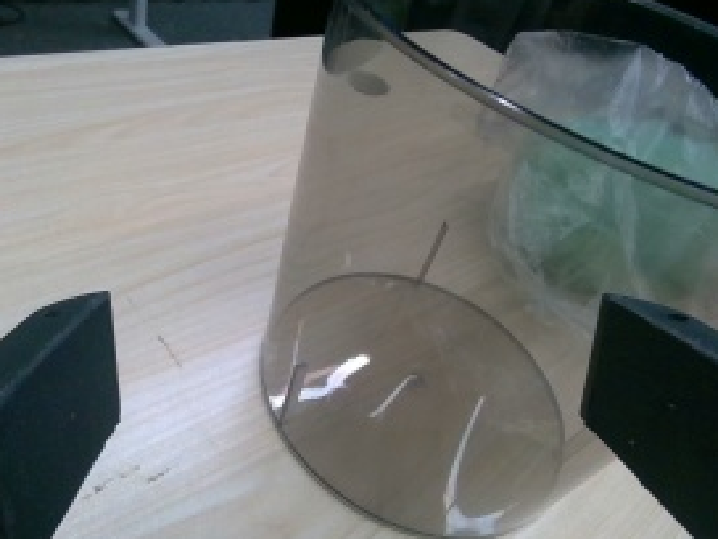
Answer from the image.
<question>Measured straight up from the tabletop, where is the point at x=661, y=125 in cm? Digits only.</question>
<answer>13.3</answer>
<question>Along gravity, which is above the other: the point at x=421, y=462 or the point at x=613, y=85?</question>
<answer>point at x=613, y=85</answer>
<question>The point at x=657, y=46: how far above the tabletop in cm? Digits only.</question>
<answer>15.1</answer>
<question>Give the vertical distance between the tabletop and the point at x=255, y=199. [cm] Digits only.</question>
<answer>0.0</answer>
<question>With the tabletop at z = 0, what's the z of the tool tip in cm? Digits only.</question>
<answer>11.8</answer>
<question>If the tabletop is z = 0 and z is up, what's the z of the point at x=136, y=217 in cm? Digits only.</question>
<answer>0.0</answer>
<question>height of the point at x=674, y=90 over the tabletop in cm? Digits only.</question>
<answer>14.3</answer>
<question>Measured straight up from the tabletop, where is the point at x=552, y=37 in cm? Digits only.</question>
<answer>14.3</answer>
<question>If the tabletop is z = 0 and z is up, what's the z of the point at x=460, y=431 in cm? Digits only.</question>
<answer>6.8</answer>
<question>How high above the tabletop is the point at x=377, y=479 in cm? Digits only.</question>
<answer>2.5</answer>
